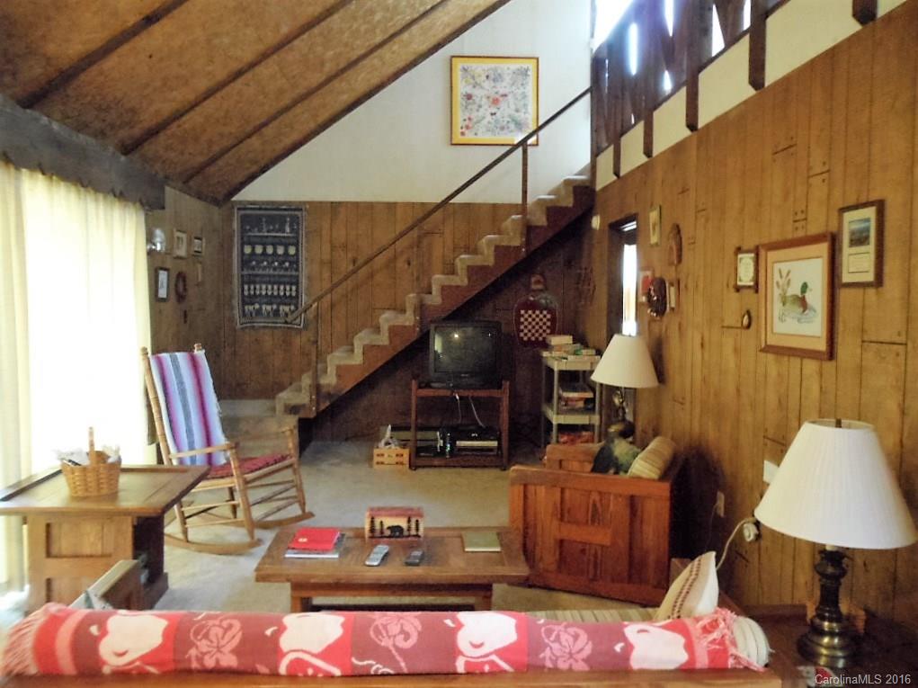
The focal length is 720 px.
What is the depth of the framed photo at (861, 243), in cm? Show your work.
Edge pixels: (862, 202), (861, 286)
Real span ≈ 33.2 cm
Span in pixels = √((862 - 861)² + (286 - 202)²) = 84 px
Distance from the camera = focal length · real span / span in pixels = 720 · 33.2 / 84 = 284.6 cm
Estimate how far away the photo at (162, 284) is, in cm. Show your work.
Edge pixels: (162, 267), (162, 302)
Real span ≈ 27.3 cm
Span in pixels = 302 - 267 = 35 px
Distance from the camera = focal length · real span / span in pixels = 720 · 27.3 / 35 = 561.6 cm
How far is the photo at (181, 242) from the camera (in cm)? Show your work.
Edge pixels: (180, 231), (180, 257)
Real span ≈ 22.5 cm
Span in pixels = 257 - 231 = 26 px
Distance from the camera = focal length · real span / span in pixels = 720 · 22.5 / 26 = 623.1 cm
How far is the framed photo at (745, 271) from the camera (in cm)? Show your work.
Edge pixels: (747, 249), (746, 289)
Real span ≈ 20.9 cm
Span in pixels = √((747 - 746)² + (289 - 249)²) = 40 px
Distance from the camera = focal length · real span / span in pixels = 720 · 20.9 / 40 = 376.2 cm
